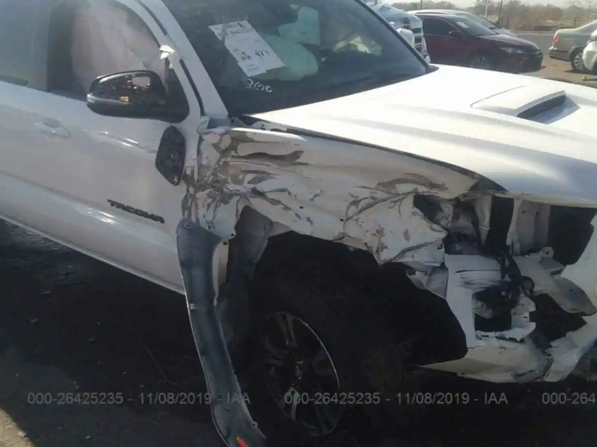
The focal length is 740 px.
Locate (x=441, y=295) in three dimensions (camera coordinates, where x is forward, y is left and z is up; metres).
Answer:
(2.45, -0.47, -0.23)

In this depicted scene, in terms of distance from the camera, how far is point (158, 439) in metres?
3.28

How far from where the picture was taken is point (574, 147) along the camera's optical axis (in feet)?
8.57

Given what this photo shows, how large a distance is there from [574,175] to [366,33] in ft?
6.17

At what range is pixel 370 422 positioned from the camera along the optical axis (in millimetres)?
2674

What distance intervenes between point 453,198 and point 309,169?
0.56 meters

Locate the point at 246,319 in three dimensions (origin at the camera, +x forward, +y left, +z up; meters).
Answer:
(3.02, 0.21, -0.39)

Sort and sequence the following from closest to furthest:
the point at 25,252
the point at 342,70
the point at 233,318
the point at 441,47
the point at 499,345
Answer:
the point at 499,345 < the point at 233,318 < the point at 342,70 < the point at 25,252 < the point at 441,47

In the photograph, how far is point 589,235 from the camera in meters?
2.46

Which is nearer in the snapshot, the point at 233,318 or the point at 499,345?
the point at 499,345

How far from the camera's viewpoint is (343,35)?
3.84m

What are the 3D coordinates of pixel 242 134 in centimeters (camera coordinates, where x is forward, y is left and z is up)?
(286, 22, 34)

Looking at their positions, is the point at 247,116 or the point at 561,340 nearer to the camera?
the point at 561,340

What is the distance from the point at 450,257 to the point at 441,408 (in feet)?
3.16

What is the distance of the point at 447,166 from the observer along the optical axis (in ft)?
7.83

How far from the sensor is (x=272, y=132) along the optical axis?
2.80 metres

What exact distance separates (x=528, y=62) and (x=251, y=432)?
14831mm

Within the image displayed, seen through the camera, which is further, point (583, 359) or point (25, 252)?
point (25, 252)

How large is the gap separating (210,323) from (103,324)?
1.52 meters

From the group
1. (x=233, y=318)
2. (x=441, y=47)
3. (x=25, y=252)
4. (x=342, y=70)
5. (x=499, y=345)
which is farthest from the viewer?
(x=441, y=47)

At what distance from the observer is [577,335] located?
2571 mm

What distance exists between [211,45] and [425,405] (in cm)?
176

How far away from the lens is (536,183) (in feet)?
7.75
